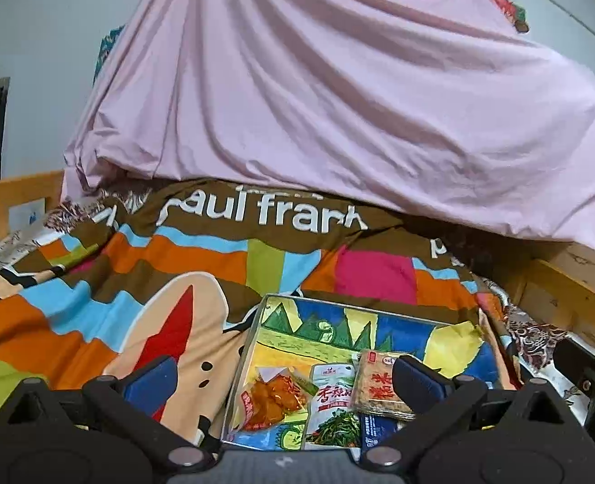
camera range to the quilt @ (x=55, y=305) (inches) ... 12.3
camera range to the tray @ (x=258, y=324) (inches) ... 17.6
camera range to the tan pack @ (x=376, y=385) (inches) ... 13.0
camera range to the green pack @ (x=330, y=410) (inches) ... 12.9
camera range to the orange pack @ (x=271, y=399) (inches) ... 12.9
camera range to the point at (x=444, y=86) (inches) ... 24.0
